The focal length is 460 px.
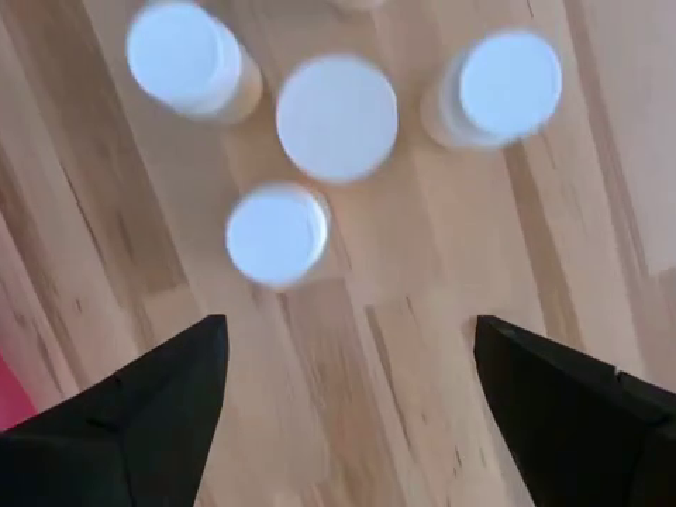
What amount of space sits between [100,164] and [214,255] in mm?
78

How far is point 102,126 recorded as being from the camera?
0.232 metres

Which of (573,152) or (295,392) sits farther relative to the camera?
(295,392)

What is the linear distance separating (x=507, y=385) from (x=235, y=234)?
0.112 metres

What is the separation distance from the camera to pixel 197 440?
0.084m

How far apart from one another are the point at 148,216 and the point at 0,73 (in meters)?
0.106

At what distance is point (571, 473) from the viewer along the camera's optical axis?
0.075 m

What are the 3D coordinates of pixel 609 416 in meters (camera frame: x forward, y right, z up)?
(0.066, 0.038, -0.023)

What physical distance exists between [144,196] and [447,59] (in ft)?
0.558

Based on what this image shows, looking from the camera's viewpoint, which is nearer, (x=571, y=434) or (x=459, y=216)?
(x=571, y=434)

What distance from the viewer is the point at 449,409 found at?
258 mm

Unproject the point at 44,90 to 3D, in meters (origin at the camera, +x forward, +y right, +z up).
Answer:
(0.229, -0.154, 0.085)

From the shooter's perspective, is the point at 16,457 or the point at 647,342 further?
the point at 647,342

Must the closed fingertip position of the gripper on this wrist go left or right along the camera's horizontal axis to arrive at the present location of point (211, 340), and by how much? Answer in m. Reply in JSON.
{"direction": "left", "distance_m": 0.030}

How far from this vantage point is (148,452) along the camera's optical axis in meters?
0.064

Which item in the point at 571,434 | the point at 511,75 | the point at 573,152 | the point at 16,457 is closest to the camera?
the point at 16,457

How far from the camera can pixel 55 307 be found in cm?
25.1

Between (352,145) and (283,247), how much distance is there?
0.149ft

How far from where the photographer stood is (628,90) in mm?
225

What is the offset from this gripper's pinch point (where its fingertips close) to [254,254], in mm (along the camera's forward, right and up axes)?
(62, -37, 19)

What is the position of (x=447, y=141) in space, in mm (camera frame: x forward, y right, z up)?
(214, 50, 52)

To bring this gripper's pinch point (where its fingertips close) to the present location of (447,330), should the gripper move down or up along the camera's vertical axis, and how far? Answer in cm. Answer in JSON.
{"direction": "down", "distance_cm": 2.3}

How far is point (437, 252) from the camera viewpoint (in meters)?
0.241

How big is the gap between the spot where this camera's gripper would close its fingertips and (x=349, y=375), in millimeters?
154

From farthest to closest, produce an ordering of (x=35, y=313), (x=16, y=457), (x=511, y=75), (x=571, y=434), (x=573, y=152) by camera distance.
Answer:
(x=35, y=313) > (x=573, y=152) > (x=511, y=75) > (x=571, y=434) > (x=16, y=457)

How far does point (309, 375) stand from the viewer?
255 mm

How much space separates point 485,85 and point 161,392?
144 millimetres
